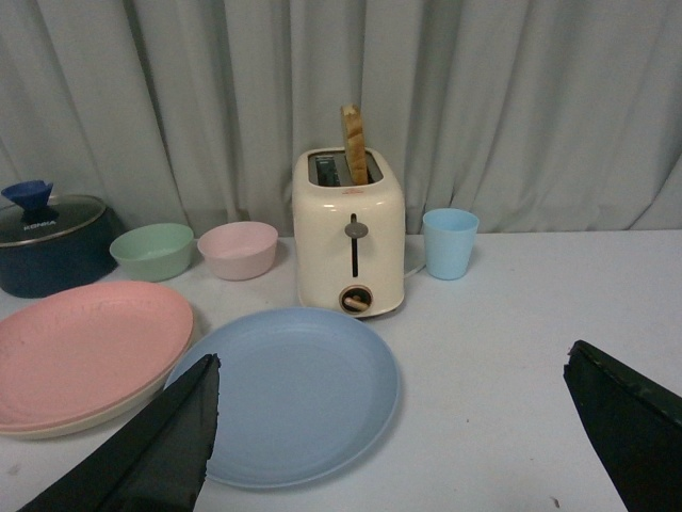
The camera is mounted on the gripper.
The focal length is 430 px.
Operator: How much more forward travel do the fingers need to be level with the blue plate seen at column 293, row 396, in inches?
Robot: Approximately 8.8 inches.
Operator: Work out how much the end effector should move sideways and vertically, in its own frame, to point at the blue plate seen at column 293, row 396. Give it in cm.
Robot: 5.6 centimeters to the left, 25.8 centimeters down.
